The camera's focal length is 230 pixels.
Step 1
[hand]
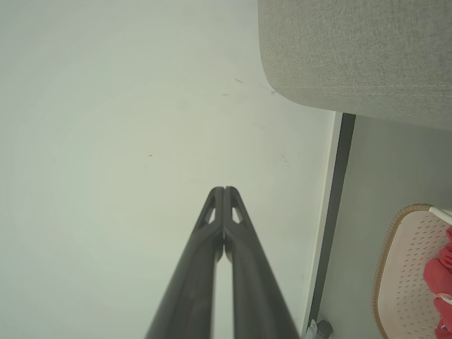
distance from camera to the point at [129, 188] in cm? I'd estimate 66.9 centimetres.
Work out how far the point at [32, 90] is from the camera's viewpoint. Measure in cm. I'd estimate 55.2 centimetres.
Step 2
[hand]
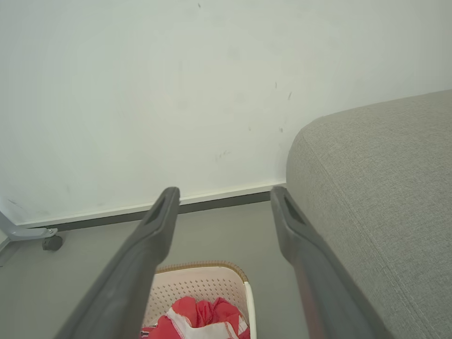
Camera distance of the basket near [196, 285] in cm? It's roughly 50.3 centimetres from the lens.
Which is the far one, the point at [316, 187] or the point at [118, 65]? The point at [118, 65] is further away.
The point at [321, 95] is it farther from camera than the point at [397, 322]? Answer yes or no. yes
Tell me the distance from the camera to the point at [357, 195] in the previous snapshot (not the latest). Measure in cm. About 67.2 centimetres from the camera.
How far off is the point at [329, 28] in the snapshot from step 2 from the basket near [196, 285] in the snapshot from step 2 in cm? Around 67.6 centimetres, point to point.
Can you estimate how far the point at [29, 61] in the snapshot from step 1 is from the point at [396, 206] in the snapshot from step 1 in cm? My estimate is 93.3 centimetres.
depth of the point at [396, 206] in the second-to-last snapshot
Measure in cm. I'd say 53.2 centimetres.
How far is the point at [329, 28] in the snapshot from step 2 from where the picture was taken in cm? I'd estimate 54.4 centimetres.
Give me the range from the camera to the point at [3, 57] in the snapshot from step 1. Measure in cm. Estimated at 51.9 centimetres.
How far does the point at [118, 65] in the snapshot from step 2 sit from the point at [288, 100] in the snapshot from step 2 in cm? roughly 45.5 centimetres
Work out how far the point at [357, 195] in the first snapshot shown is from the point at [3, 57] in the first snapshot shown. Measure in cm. It comes to 97.4 centimetres.
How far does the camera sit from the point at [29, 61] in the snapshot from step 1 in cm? Roughly 53.1 centimetres from the viewpoint.
